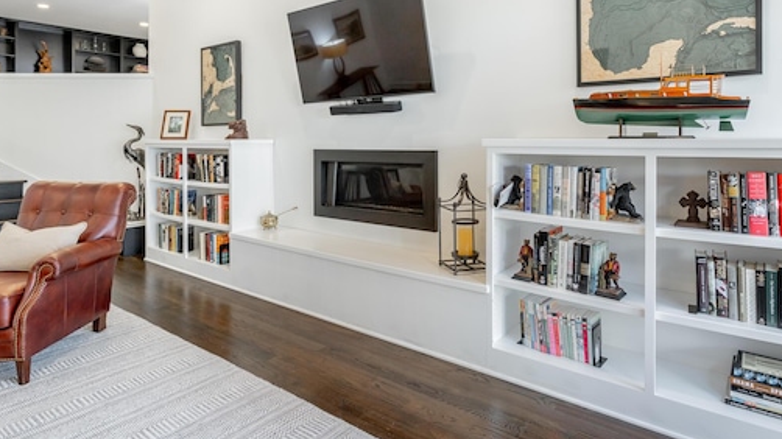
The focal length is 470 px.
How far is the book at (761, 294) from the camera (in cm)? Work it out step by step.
Edge pixels: (761, 263), (760, 324)
Actual span ~ 23.4 cm
Span in the image = sqrt((761 - 760)**2 + (324 - 263)**2) = 61 px
Depth = focal length * actual span / span in the image = 470 * 23.4 / 61 = 180.3 cm
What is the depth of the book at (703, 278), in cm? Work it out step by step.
Edge pixels: (704, 251), (704, 313)
Actual span ~ 25.5 cm
Span in the image = 313 - 251 = 62 px
Depth = focal length * actual span / span in the image = 470 * 25.5 / 62 = 193.3 cm
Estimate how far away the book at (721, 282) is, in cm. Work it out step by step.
Edge pixels: (720, 255), (722, 316)
Actual span ~ 24.7 cm
Span in the image = sqrt((722 - 720)**2 + (316 - 255)**2) = 61 px
Depth = focal length * actual span / span in the image = 470 * 24.7 / 61 = 190.3 cm
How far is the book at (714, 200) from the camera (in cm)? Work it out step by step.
Edge pixels: (714, 171), (714, 230)
Actual span ~ 23.8 cm
Span in the image = 230 - 171 = 59 px
Depth = focal length * actual span / span in the image = 470 * 23.8 / 59 = 189.6 cm
